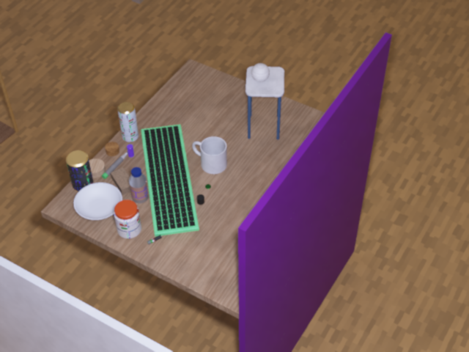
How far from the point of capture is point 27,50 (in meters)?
3.935

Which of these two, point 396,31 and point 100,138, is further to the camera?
point 396,31

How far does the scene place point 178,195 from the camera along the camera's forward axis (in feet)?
7.946

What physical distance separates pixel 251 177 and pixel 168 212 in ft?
0.958

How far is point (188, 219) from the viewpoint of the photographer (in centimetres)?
236.4

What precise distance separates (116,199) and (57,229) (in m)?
0.872

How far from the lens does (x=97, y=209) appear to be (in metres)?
2.406

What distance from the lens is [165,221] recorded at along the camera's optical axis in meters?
2.357

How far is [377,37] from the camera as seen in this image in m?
3.979

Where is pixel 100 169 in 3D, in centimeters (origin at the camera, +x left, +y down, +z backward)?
(41.3, -2.2, -248.7)

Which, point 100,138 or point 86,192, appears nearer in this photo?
point 86,192

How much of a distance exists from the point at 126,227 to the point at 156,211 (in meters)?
0.125

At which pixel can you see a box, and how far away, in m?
[121, 180], 2.451 m

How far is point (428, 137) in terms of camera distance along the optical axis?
11.552 ft

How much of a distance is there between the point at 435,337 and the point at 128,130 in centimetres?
131.5

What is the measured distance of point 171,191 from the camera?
243.8 cm

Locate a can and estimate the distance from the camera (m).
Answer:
(127,122), 2.521 m

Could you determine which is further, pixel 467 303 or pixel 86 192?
pixel 467 303

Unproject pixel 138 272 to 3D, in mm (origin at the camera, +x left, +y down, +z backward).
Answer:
(364, 367, -3064)
